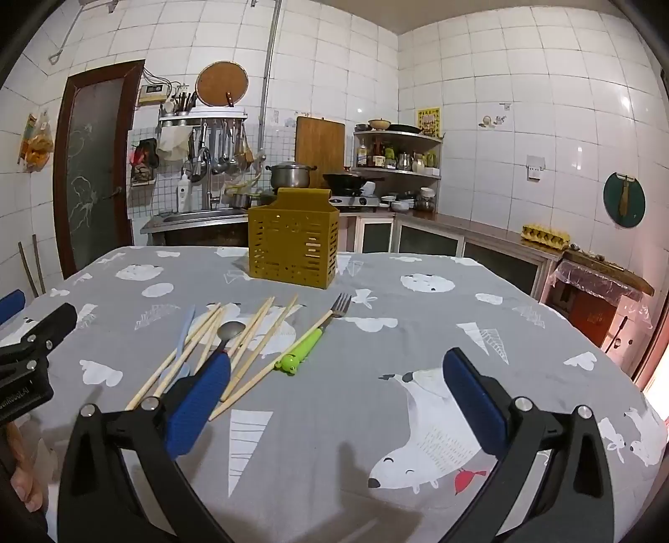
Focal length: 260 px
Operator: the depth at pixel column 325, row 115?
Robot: From the look of it, pixel column 325, row 115 is 1.778 meters from the camera.
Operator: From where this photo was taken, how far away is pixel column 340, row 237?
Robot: The camera sees pixel column 340, row 237 at a depth of 1.596 meters.
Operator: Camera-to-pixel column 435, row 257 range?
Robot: Pixel column 435, row 257 has a depth from the camera of 0.648 meters.
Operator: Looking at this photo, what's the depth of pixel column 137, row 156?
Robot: The distance between the lens and pixel column 137, row 156 is 1.116 meters.
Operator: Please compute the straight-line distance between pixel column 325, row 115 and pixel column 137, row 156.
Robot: In the real scene, pixel column 325, row 115 and pixel column 137, row 156 are separated by 1.430 meters, point to point.
